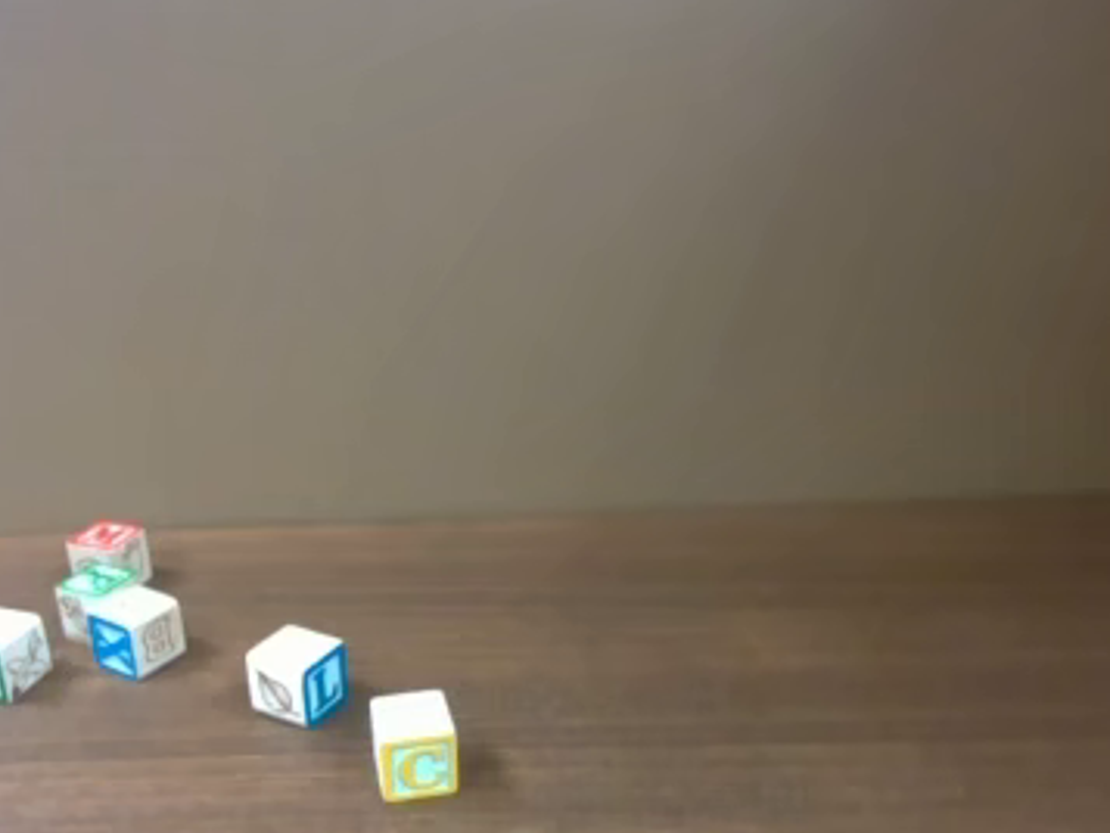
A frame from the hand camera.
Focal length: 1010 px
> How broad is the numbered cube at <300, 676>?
4.1 centimetres
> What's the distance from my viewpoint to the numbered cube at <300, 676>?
42.4 centimetres
